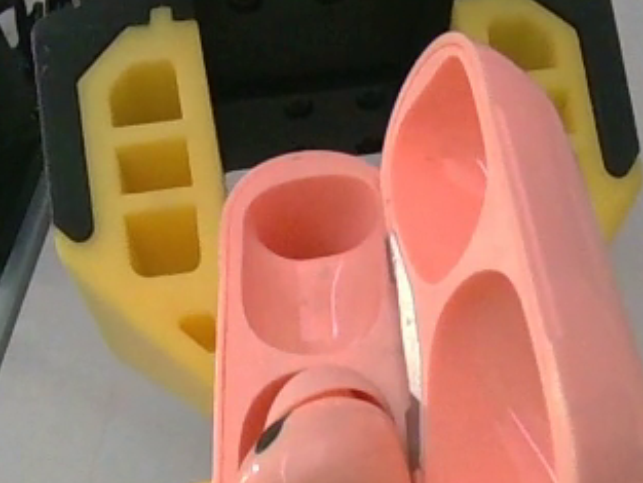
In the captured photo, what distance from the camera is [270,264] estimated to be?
93 mm

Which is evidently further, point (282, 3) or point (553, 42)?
point (282, 3)

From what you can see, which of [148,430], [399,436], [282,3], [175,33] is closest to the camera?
[399,436]

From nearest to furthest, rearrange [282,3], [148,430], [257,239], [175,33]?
[257,239]
[175,33]
[282,3]
[148,430]

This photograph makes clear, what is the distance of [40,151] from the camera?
17.86 inches

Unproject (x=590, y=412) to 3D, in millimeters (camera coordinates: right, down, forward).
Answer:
(18, 11, 53)

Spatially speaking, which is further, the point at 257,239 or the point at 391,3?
the point at 391,3

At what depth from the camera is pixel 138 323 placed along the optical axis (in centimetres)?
11.6

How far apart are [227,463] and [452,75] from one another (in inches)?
1.72

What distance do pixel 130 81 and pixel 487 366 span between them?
0.081 m

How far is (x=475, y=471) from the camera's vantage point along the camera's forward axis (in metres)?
0.068

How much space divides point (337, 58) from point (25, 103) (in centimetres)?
32.8

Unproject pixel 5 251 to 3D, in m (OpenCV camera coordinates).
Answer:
(-0.157, 0.005, 0.400)

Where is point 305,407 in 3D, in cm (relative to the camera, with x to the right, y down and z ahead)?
(-0.1, 1.4, 7.0)

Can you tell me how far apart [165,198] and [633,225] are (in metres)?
0.273

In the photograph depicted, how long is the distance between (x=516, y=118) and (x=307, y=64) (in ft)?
0.312

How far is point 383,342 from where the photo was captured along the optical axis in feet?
0.274

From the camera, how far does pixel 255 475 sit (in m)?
0.066

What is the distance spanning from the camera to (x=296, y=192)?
0.319ft

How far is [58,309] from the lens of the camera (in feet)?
1.200

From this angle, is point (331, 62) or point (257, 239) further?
point (331, 62)

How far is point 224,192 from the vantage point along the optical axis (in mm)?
122

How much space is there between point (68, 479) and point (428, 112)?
0.846ft
